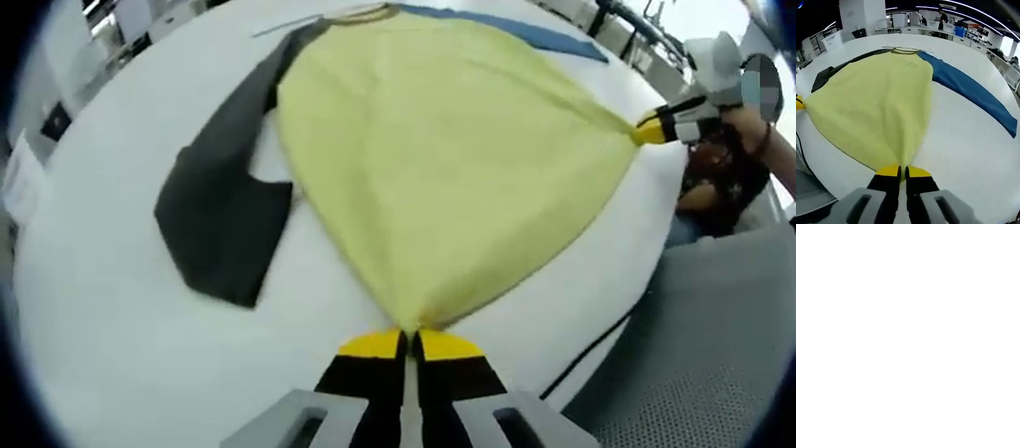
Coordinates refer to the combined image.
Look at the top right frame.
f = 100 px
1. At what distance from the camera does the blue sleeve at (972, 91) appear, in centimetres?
About 21.8 centimetres from the camera.
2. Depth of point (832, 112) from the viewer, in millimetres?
Depth: 162 millimetres.
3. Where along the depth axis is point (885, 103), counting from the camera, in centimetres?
It's about 18.3 centimetres away.
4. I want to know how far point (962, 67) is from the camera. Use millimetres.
Depth: 313 millimetres.
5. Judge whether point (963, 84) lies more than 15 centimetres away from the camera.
Yes.
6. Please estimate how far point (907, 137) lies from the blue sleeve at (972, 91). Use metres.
roughly 0.213 metres
